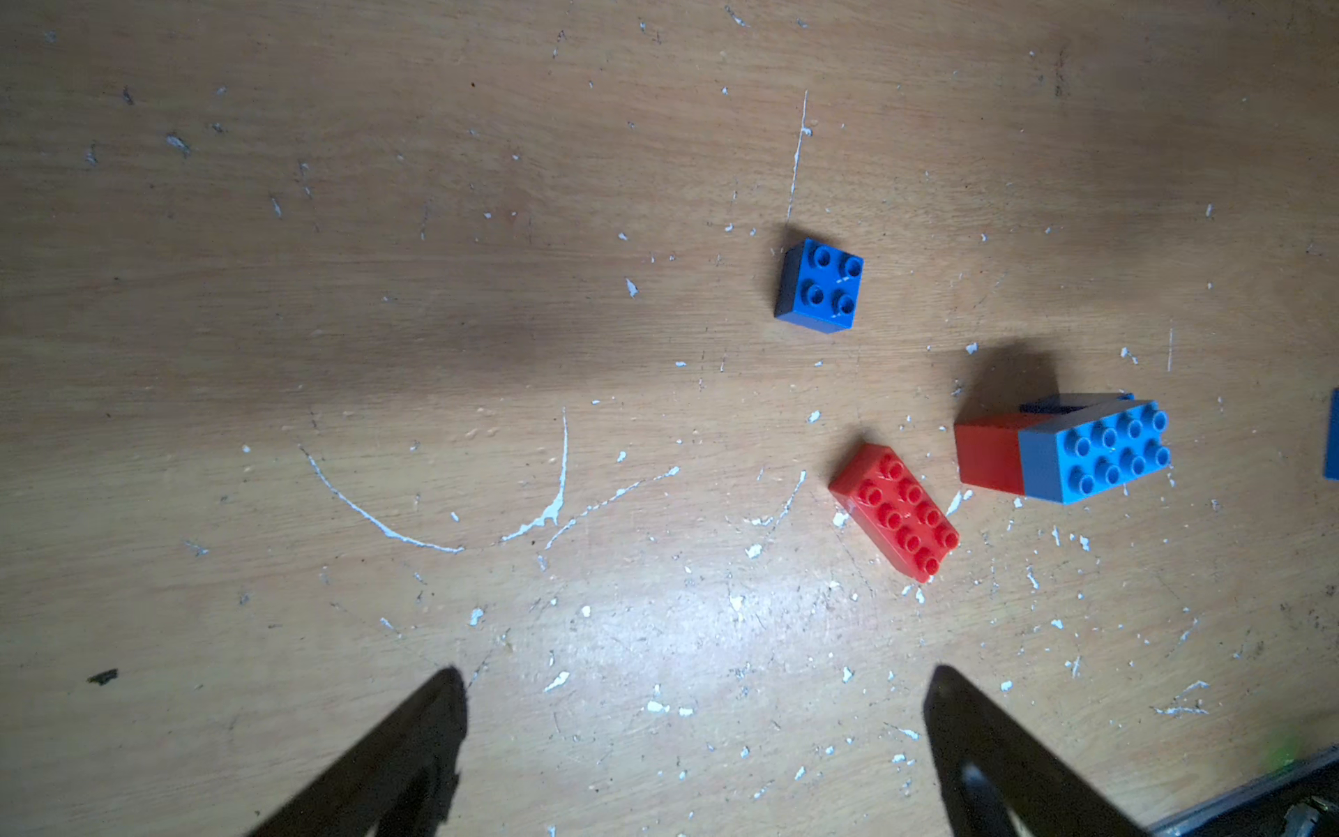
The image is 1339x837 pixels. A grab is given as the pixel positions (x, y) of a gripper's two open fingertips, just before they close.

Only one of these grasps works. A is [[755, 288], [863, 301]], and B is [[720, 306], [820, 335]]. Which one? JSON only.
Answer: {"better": "A", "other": "finger_hits_object"}

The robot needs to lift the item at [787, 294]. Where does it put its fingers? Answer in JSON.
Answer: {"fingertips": [[739, 255], [878, 323]]}

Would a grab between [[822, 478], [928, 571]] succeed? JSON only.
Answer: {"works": true}

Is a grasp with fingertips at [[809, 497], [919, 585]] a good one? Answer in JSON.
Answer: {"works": false, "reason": "slips"}

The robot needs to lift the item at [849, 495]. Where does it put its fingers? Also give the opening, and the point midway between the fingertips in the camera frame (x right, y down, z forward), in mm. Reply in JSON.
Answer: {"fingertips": [[856, 552], [921, 472]], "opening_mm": 55, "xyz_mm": [113, 46, 252]}

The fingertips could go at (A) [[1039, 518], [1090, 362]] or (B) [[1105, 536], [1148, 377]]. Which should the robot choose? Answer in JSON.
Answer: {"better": "A", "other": "misses"}

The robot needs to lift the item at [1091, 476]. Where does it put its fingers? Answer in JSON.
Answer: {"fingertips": [[1052, 523], [1060, 361]]}

